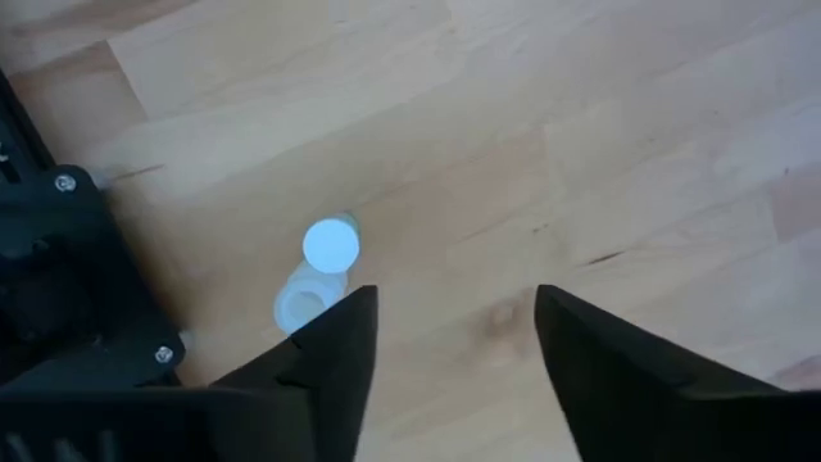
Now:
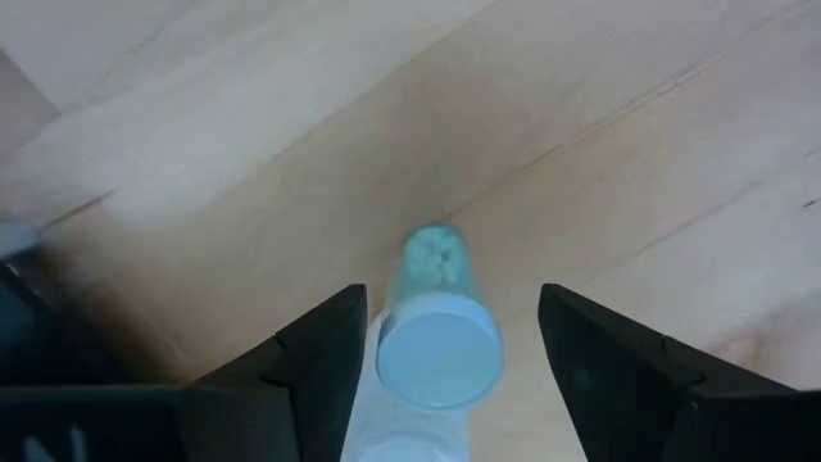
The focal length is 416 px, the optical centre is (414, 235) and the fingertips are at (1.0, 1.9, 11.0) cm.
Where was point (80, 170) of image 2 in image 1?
[149, 150]
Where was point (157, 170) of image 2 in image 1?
[195, 158]
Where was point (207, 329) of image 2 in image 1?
[195, 257]
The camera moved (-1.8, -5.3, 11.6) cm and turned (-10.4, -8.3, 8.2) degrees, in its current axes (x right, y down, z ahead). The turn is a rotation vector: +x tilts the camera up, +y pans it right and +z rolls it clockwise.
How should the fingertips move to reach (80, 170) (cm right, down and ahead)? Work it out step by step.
Same point in image 1: (149, 150)
Lens distortion: small
With the camera's turn undone = (149, 150) rotated by (10.4, 8.3, -8.2) degrees = (203, 112)
Shift in x = 203 - 80 = 123 px
Pixels from centre = 203 - 414 = -211 px
Depth = (focal length × move right - pixels from centre × move ahead) / shift = (416 × (-1.8) - (-211) × 11.6) / 123 = (-748.8 - (-2447.6)) / 123 = 1698.8 / 123 = 13.8 cm
Right of the camera = (x - centre x) × depth / focal length = (80 - 414) × 13.8 / 416 = -11.1 cm
Down from the camera = (y - centre y) × depth / focal length = (170 - 235) × 13.8 / 416 = -2.2 cm
Offset = (right, down, depth) - fingertips = (-11.1, -2.2, 13.8) - (1.0, 1.9, 11.0) = (-12.1, -4.1, 2.8) cm
Is that point where the fingertips would close? no
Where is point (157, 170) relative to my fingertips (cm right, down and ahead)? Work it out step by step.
Same point in image 1: (195, 158)
Lens distortion: small
With the camera's turn undone = (195, 158) rotated by (10.4, 8.3, -8.2) degrees = (246, 112)
Shift in x = 246 - 157 = 89 px
Pixels from centre = 246 - 414 = -168 px
Depth = (focal length × move right - pixels from centre × move ahead) / shift = (416 × (-1.8) - (-168) × 11.6) / 89 = (-748.8 - (-1948.8)) / 89 = 1200 / 89 = 13.5 cm
Right of the camera = (x - centre x) × depth / focal length = (157 - 414) × 13.5 / 416 = -8.3 cm
Down from the camera = (y - centre y) × depth / focal length = (170 - 235) × 13.5 / 416 = -2.1 cm
Offset = (right, down, depth) - fingertips = (-8.3, -2.1, 13.5) - (1.0, 1.9, 11.0) = (-9.3, -4.0, 2.5) cm
Is that point where the fingertips would close? no
